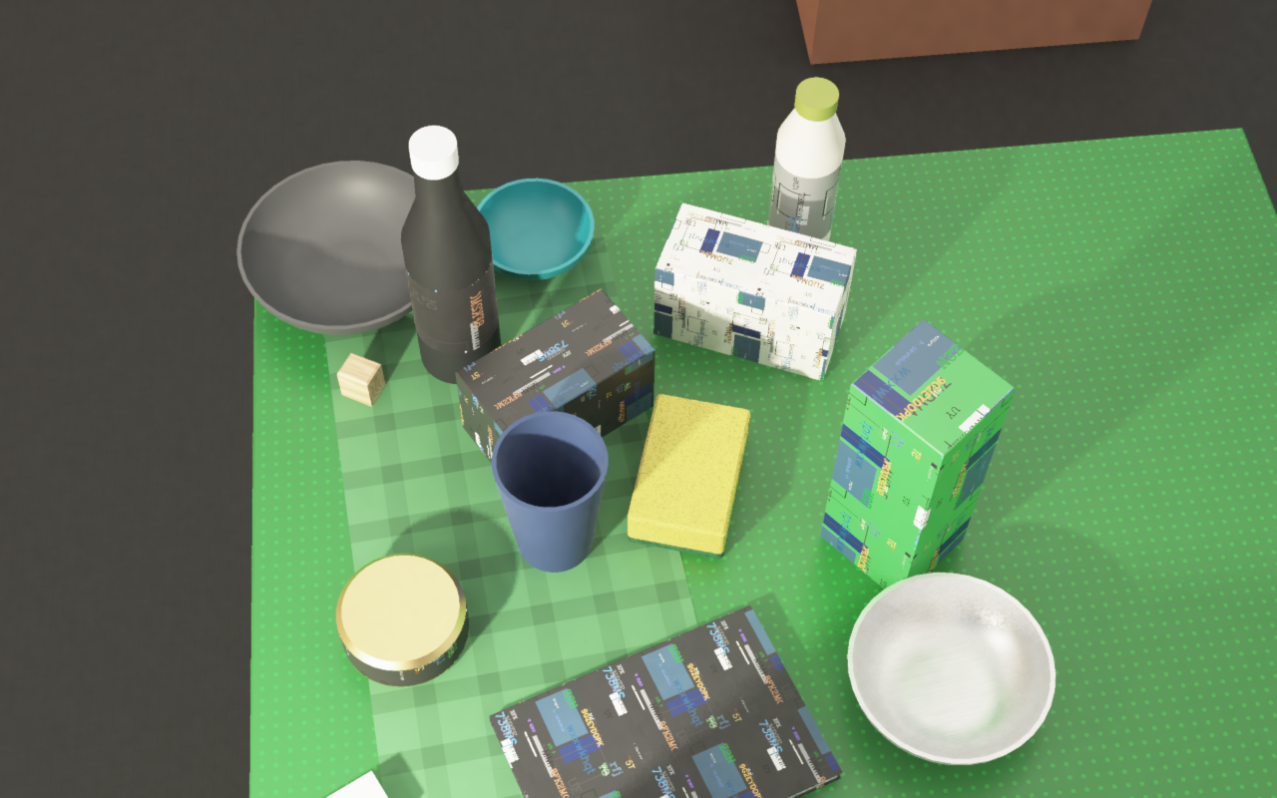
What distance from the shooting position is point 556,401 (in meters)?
1.19

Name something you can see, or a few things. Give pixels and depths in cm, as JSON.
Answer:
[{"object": "bowl", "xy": [330, 247], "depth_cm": 134.2}, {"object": "sponge", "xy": [688, 476], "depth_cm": 120.0}]

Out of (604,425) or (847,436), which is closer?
(847,436)

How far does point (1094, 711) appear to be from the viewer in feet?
3.76

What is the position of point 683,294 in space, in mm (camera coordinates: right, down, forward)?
(33, -75, 1253)

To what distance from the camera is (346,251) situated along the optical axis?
134.0 centimetres

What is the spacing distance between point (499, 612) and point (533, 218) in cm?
33.5

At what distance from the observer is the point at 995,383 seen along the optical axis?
105.3 centimetres

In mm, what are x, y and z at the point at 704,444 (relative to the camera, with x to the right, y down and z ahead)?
(46, 32, 1214)

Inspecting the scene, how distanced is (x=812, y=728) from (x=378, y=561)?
0.31 meters

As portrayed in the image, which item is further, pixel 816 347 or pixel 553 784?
pixel 816 347

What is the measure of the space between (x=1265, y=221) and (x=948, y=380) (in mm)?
456

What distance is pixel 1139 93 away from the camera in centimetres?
236.5

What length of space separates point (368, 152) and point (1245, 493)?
1.38 meters

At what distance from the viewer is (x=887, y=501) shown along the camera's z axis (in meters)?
1.11

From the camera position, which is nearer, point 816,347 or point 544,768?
point 544,768

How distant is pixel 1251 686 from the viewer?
45.54 inches

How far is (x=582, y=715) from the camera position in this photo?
44.48 inches
